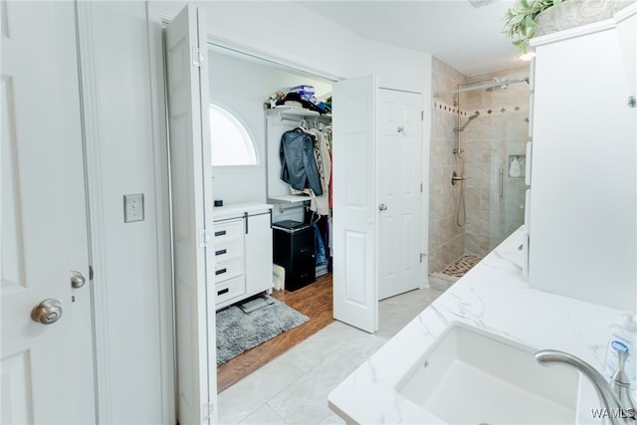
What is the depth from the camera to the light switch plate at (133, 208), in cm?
139.4
